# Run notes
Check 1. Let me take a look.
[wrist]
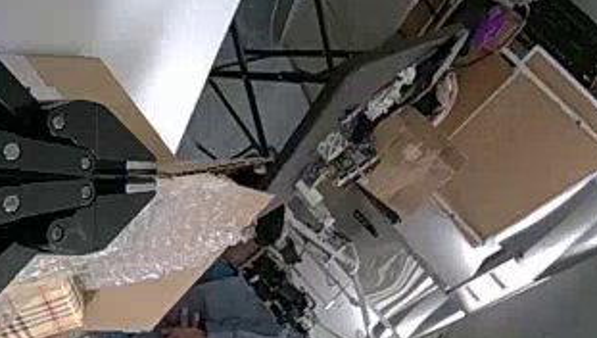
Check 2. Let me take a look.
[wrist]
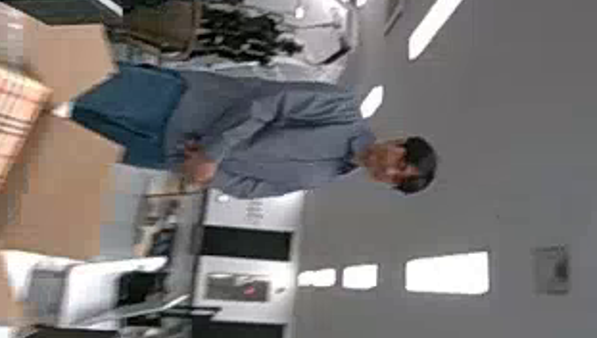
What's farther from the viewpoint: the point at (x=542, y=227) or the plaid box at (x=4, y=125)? point at (x=542, y=227)
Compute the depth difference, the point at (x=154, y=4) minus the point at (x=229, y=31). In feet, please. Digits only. -3.3
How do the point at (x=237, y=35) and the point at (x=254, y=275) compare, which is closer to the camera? point at (x=237, y=35)
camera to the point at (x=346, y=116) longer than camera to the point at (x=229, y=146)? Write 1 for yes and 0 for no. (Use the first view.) 0
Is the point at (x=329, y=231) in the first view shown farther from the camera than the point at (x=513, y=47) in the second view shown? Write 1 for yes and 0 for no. 1
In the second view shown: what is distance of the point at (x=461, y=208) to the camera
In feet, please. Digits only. 10.4
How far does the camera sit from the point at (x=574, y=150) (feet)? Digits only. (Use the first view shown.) 8.7
